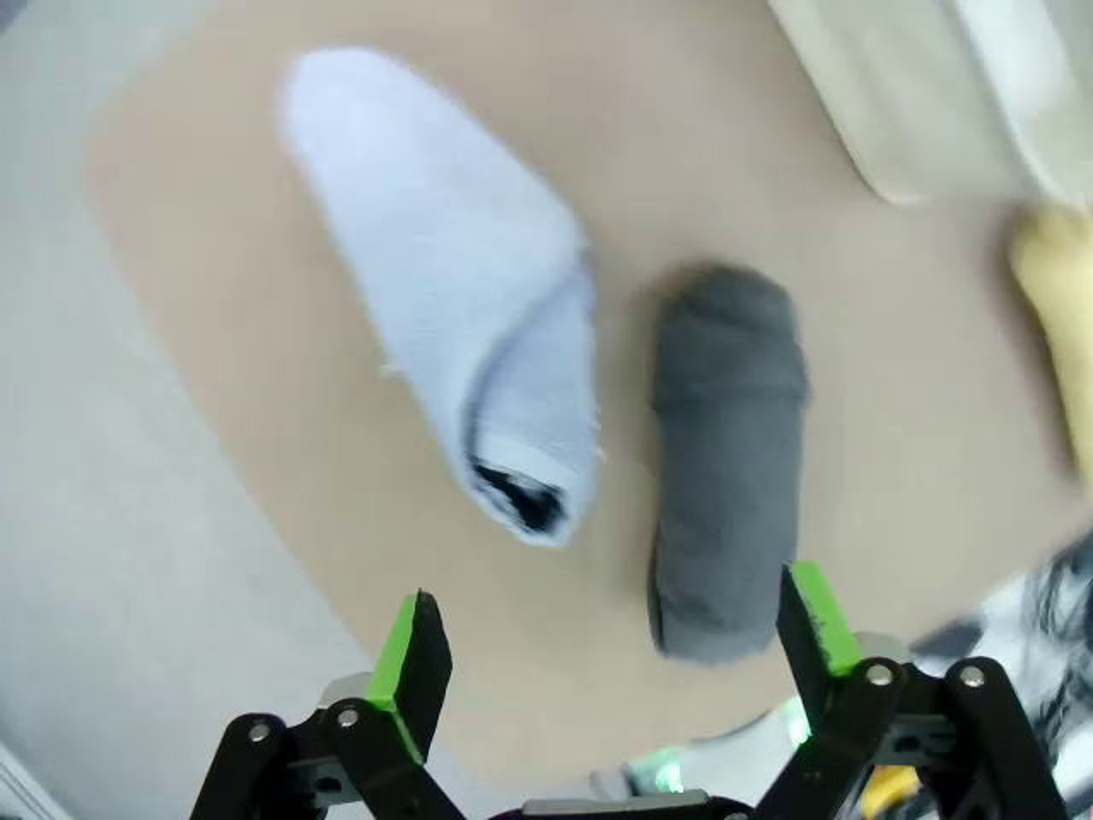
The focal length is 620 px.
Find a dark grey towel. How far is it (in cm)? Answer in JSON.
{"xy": [730, 383], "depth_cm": 26.4}
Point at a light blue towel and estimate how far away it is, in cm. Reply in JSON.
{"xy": [461, 248], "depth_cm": 19.4}
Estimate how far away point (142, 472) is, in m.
0.683
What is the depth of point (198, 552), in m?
0.722
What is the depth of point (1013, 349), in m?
0.321
